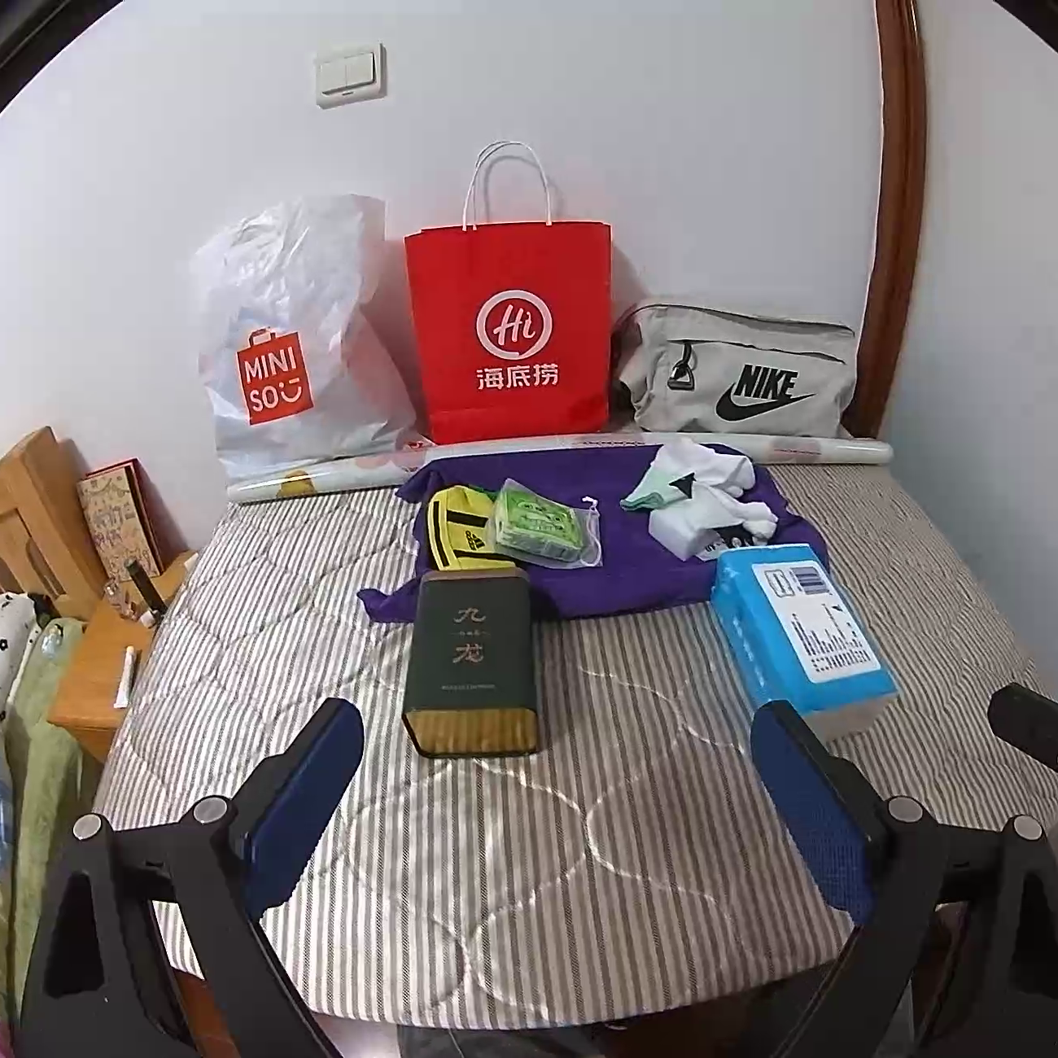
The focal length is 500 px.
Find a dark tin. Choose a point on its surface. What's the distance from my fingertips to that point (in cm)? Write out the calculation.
Where the fingertips would meet: pixel (556, 695), depth ≈ 13.1 cm
Dark tin: pixel (473, 660), depth ≈ 29.7 cm
Forward = object depth − fingertip depth = 29.7 − 13.1 = 16.6 cm
Right of the fingertips ≈ -5.1 cm
Down from the fingertips ≈ 2.3 cm
Total distance = √(forward² + right² + down²) = √(16.6² + (-5.1)² + 2.3²) = 17.5 cm
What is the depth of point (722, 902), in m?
0.24
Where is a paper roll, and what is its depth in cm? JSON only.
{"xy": [810, 448], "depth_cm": 58.2}
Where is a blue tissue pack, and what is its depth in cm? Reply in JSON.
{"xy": [802, 636], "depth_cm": 31.2}
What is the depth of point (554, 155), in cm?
47.5
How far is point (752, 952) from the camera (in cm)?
20.9
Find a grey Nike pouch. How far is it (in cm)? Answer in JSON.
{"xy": [737, 375], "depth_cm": 55.9}
